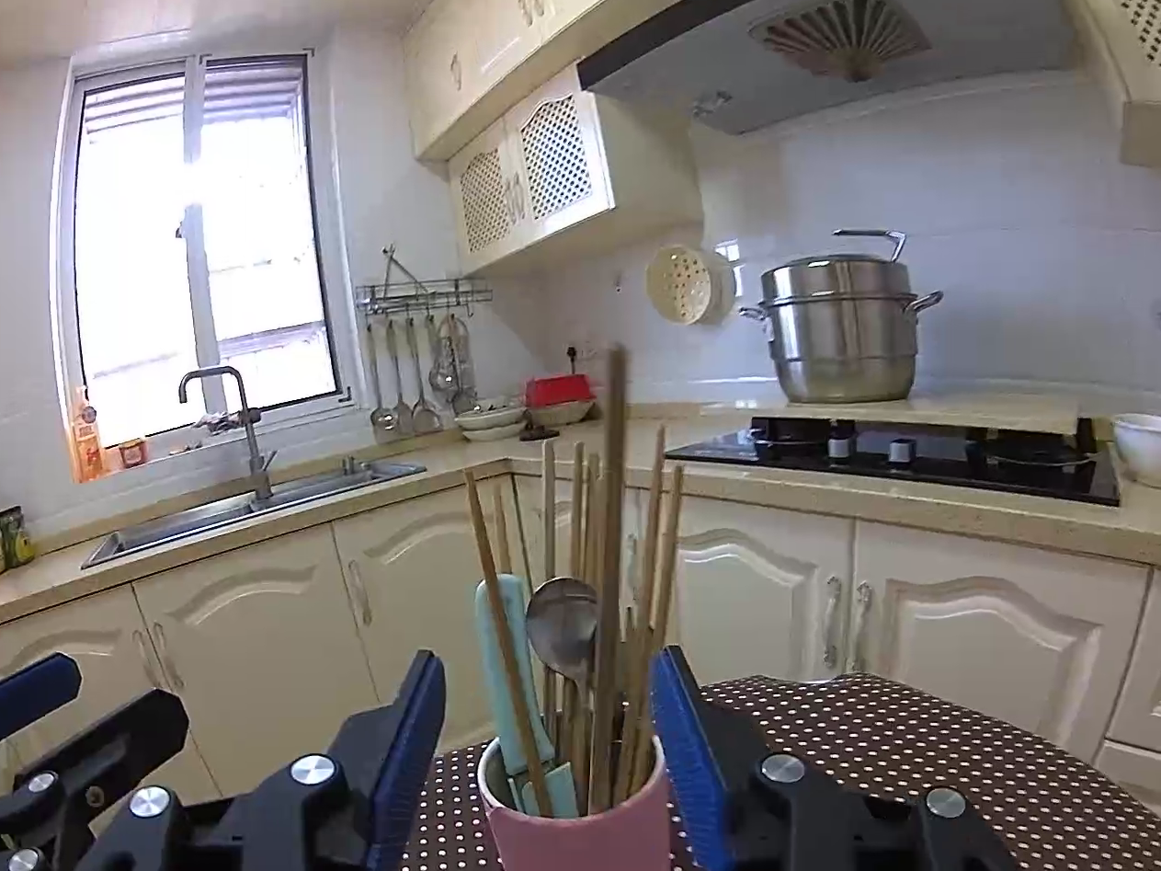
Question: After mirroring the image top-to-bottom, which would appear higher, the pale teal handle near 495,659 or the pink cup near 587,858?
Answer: the pink cup

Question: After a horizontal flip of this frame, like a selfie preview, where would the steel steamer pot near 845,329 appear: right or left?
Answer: left

